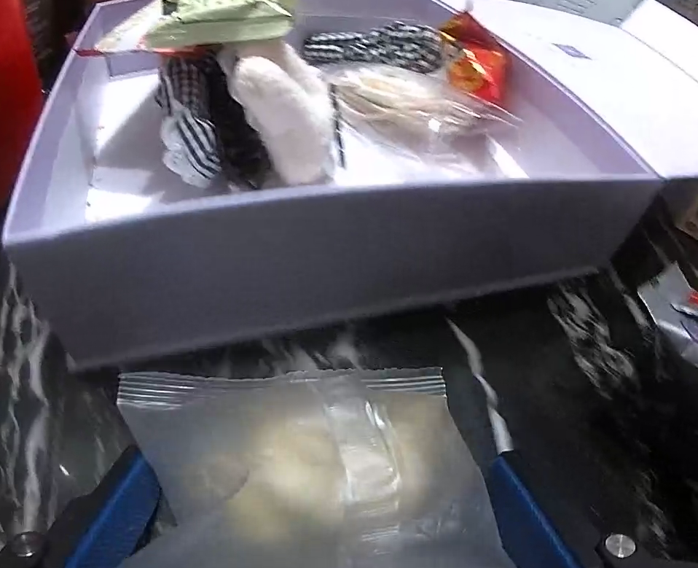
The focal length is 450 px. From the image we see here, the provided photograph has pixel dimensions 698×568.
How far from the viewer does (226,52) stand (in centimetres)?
14.6

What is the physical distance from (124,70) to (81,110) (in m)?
0.10

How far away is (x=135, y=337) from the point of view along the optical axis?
12.2 centimetres

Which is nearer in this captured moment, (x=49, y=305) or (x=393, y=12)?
(x=49, y=305)

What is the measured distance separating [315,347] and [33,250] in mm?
91

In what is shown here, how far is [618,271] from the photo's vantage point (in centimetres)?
19.8

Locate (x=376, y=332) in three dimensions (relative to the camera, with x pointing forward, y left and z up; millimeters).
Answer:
(151, -9, -16)

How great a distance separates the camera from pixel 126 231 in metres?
0.09

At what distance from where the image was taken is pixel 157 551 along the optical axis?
3.64 inches

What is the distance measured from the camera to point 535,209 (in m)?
0.14

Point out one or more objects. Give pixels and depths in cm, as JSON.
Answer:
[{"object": "box", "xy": [322, 263], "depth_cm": 12.4}]

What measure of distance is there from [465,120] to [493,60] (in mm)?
41

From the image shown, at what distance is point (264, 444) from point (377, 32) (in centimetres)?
24.8

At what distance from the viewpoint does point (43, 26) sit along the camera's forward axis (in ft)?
0.66

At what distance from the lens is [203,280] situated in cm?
11.3

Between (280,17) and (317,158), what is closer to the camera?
(280,17)

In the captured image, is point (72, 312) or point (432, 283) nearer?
point (72, 312)

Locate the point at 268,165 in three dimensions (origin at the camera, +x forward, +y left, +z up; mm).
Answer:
(170, 31, 47)
